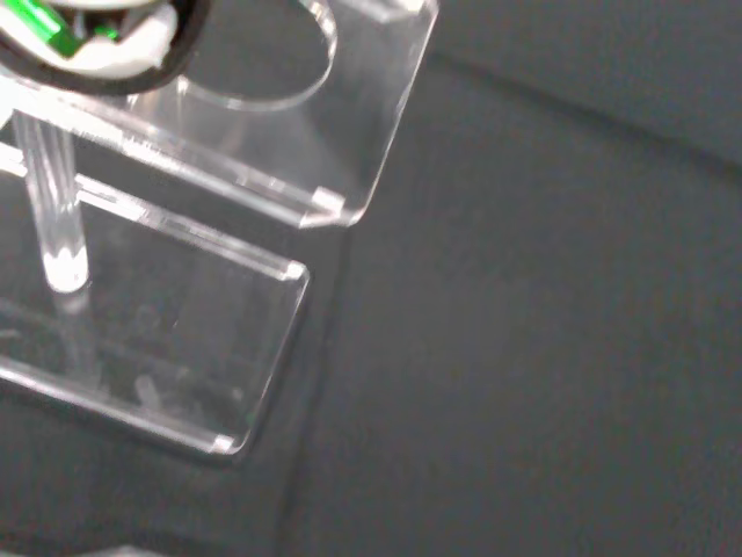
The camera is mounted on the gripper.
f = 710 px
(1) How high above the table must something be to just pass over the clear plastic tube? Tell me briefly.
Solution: It reaches 121 mm.
